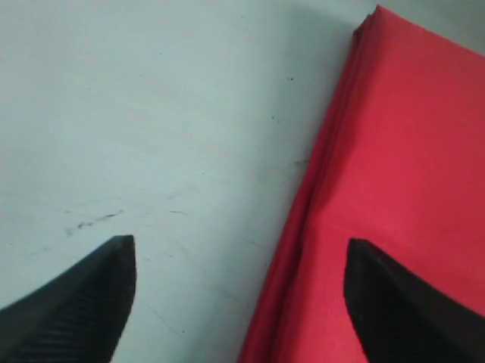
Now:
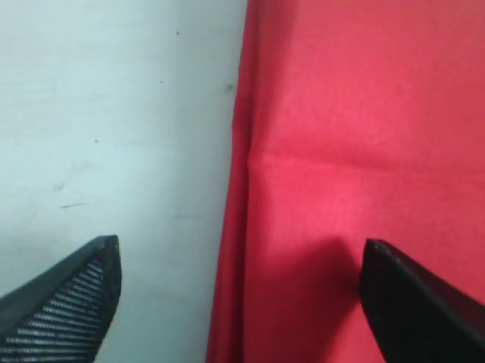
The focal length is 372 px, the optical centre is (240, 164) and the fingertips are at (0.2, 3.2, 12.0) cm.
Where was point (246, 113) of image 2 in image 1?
[310, 185]
